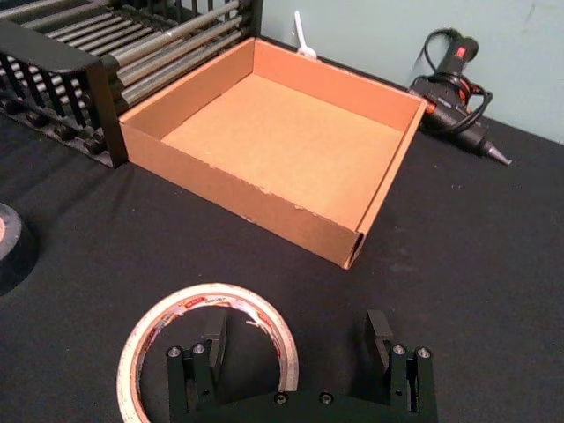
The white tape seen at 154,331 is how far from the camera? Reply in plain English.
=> 7.7 inches, roughly.
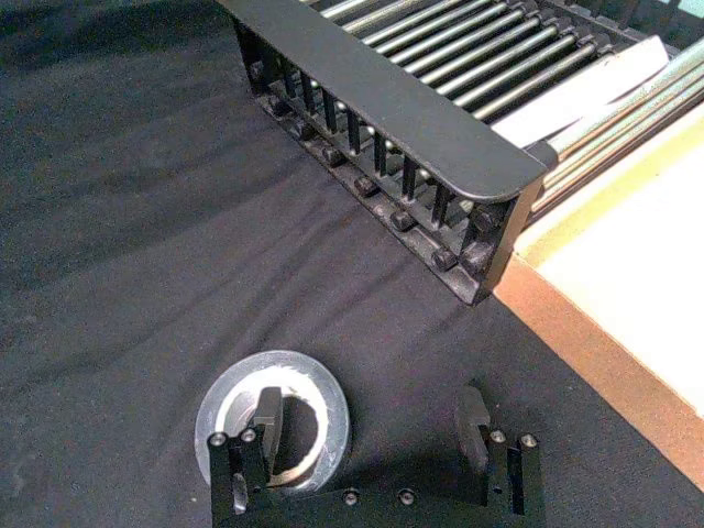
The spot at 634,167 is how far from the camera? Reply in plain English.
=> 8.2 inches, roughly.
